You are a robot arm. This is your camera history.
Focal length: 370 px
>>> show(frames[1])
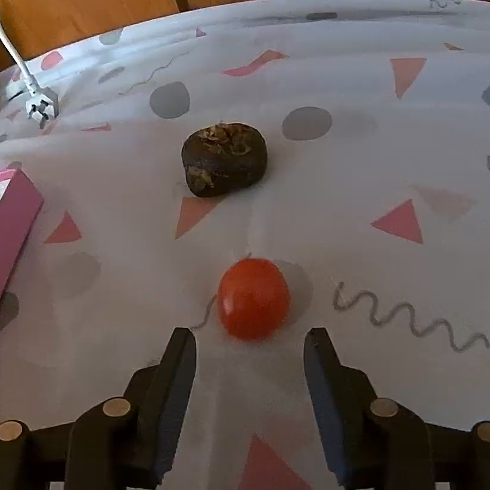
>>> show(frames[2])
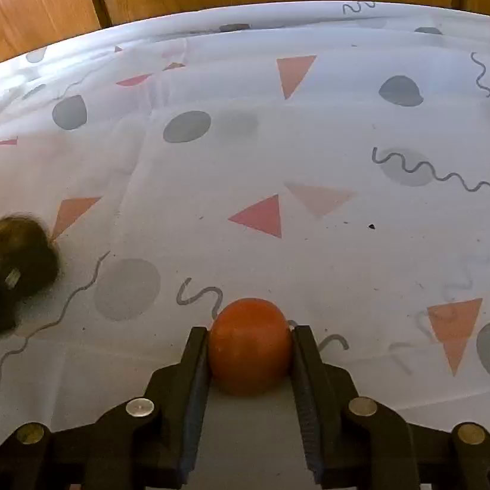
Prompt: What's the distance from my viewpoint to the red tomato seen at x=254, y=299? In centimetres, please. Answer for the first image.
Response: 12.9

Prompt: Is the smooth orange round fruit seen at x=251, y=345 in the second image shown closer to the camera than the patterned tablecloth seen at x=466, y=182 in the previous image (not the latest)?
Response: Yes.

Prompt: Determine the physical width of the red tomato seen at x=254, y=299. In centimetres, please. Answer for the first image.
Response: 2.7

